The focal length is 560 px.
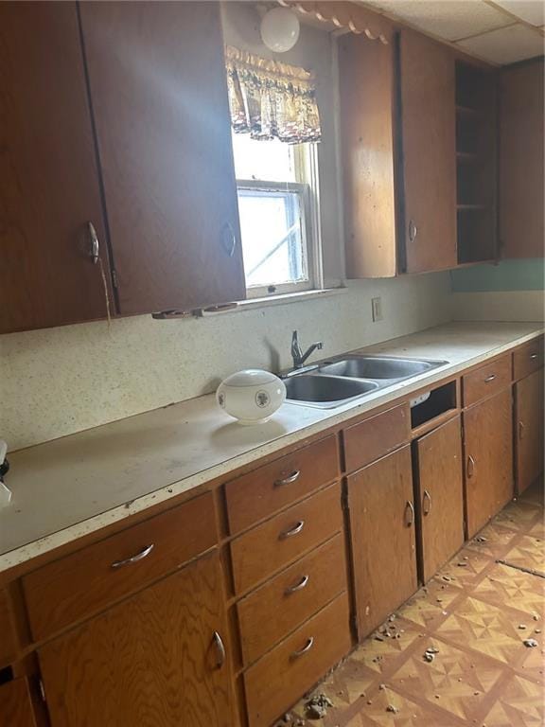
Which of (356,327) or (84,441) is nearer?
(84,441)

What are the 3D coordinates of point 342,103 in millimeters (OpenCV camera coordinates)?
(311, -1161, 2504)

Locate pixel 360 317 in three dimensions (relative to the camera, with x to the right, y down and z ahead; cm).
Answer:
(44, -23, 278)

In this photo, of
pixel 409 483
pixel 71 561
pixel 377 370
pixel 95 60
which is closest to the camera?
pixel 71 561

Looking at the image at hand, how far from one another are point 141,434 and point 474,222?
2.44m

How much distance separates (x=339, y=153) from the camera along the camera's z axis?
2.57m

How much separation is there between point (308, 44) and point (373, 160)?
0.55m

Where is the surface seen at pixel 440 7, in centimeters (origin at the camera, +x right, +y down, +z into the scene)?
(67, -143, 224)

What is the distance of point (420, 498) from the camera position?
2.15m

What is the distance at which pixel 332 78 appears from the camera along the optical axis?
2.49m

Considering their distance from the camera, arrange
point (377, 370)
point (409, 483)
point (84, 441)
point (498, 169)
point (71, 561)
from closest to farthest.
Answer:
point (71, 561) < point (84, 441) < point (409, 483) < point (377, 370) < point (498, 169)

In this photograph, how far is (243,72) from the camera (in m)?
2.08

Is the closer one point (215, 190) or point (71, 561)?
point (71, 561)

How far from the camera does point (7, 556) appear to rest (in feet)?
3.33

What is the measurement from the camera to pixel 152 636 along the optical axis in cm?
126

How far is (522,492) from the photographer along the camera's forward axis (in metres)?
3.00

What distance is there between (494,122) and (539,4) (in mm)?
849

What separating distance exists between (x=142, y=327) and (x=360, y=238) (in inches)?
47.0

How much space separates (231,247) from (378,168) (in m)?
1.10

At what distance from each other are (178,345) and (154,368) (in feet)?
0.42

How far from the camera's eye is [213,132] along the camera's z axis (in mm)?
1618

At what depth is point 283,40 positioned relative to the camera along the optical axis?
2.07m

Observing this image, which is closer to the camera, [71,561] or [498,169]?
[71,561]
